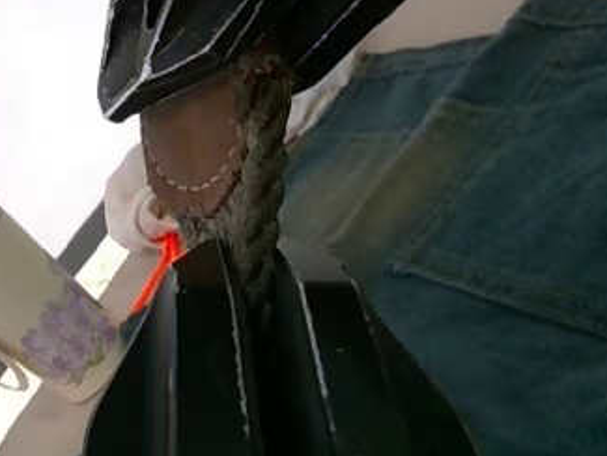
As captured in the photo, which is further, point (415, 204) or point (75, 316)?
point (75, 316)

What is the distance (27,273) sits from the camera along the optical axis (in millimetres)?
469

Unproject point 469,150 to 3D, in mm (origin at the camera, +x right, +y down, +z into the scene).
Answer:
(78, -37, 366)

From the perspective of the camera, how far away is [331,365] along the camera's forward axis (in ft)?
0.222

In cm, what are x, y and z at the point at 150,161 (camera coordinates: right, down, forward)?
(-2.6, -1.1, 12.1)

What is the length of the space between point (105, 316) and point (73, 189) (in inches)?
13.68

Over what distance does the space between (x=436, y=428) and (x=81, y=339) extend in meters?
0.447

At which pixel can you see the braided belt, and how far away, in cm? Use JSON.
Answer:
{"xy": [258, 172], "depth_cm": 8.5}

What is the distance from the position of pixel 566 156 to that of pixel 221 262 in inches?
10.23

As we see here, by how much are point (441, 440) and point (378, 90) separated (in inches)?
18.22

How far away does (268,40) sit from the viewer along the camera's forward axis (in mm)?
95

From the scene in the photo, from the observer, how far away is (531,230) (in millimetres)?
295

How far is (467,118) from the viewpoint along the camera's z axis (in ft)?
1.270

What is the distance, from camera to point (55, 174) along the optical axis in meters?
0.805

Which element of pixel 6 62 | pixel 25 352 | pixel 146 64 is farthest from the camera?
pixel 6 62

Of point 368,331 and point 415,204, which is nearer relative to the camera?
point 368,331

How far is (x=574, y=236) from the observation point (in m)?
0.277

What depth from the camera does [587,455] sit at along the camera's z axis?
0.206 m
